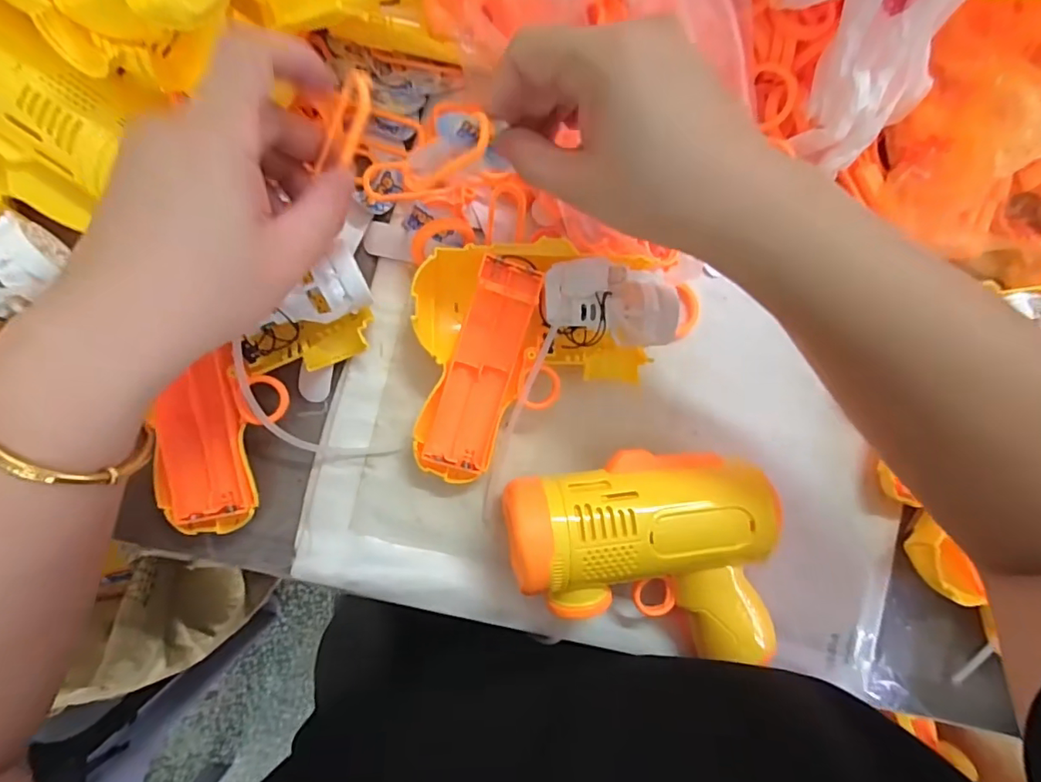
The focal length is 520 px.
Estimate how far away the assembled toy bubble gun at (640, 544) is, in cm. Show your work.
Edges: (503, 518), (782, 518)
Physical span ≈ 14.6 cm
Span in the image = 782 - 503 = 279 px
Distance from the camera = focal length × physical span / span in the image = 520 × 14.6 / 279 = 27.2 cm
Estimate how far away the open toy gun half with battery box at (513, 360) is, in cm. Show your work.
Edges: (411, 317), (697, 317)
Physical span ≈ 15.2 cm
Span in the image = 697 - 411 = 286 px
Distance from the camera = focal length × physical span / span in the image = 520 × 15.2 / 286 = 27.6 cm
